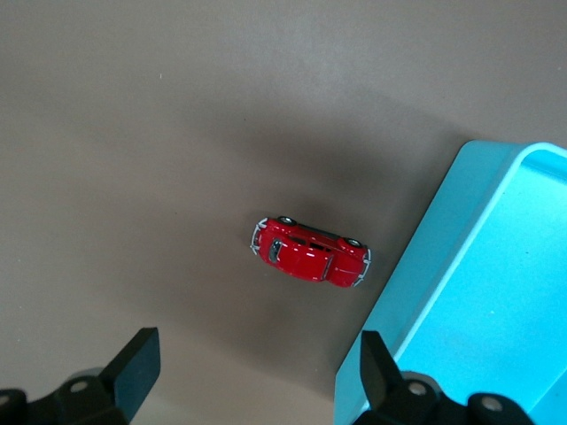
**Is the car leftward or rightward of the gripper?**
right

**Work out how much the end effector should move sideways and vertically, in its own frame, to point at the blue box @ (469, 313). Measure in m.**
right by 0.204 / down by 0.066

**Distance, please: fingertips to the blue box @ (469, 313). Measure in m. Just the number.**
0.280

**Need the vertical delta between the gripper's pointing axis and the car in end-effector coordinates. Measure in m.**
up by 0.008

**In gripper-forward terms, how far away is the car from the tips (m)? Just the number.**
0.141

